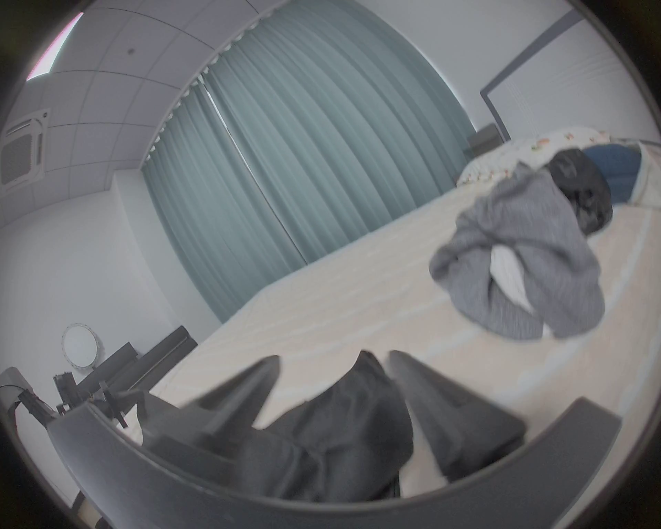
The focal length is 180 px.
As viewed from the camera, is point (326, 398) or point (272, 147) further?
point (272, 147)

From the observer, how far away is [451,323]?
169mm

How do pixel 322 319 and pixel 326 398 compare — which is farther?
pixel 322 319

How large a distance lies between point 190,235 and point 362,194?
1.99m

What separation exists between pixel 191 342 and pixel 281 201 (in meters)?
1.95

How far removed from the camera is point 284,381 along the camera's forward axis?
0.768ft

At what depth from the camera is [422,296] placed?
24.5 centimetres

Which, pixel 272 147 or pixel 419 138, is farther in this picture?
pixel 272 147

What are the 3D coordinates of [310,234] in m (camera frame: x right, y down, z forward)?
(-0.161, -0.256, 1.446)

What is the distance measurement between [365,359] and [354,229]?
1.23 meters

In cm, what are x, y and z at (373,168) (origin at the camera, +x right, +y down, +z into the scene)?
(30.8, -68.9, 116.5)

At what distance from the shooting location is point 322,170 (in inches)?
49.11

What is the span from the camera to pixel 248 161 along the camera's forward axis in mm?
1333

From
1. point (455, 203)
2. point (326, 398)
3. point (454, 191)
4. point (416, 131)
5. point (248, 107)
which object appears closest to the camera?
point (326, 398)

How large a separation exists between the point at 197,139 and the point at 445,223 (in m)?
2.27

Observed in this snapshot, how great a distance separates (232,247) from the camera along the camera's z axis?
1.68 m

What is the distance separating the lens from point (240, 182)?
1416mm

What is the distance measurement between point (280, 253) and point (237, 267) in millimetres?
568

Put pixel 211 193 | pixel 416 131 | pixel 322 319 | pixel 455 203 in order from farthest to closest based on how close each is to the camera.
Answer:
pixel 211 193, pixel 416 131, pixel 455 203, pixel 322 319

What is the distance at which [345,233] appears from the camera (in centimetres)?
137.7

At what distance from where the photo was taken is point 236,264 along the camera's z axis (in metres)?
1.74

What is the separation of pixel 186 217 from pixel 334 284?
7.101 feet

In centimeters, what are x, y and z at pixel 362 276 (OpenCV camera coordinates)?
(8.4, 3.0, 45.7)
